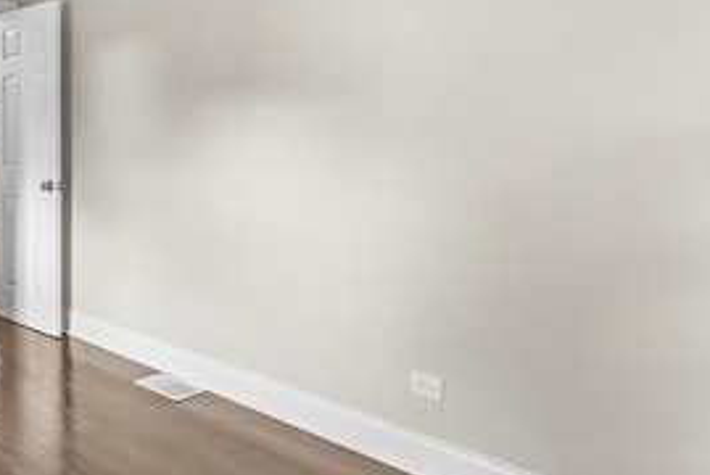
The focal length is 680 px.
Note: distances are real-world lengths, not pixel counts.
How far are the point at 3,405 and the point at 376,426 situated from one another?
1913 mm

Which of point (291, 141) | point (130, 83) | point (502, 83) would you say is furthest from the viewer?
point (130, 83)

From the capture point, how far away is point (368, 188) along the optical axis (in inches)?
126

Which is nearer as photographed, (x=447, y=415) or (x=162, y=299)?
(x=447, y=415)

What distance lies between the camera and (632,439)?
2710 mm

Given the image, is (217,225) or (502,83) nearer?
(502,83)

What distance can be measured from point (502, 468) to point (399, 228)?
979 millimetres

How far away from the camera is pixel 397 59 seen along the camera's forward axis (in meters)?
3.02

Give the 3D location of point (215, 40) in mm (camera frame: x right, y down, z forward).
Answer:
(-787, -1103, 3639)

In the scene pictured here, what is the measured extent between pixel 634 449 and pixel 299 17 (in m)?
2.20

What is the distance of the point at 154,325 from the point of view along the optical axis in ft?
13.8

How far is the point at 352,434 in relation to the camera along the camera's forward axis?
135 inches

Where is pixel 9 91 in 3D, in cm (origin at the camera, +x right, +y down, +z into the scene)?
(-261, -108, 466)

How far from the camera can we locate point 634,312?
264cm

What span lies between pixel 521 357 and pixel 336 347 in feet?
2.91

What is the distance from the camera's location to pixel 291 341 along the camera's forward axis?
11.8 feet

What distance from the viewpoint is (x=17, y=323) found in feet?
16.1

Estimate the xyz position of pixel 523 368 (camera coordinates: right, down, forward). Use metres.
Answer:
(0.59, 0.46, 2.90)

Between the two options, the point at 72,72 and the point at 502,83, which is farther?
the point at 72,72

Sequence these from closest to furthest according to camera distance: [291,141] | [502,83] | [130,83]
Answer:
[502,83], [291,141], [130,83]

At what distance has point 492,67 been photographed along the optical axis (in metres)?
2.79

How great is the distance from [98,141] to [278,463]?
2387 mm

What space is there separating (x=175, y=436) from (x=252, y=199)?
3.99 feet
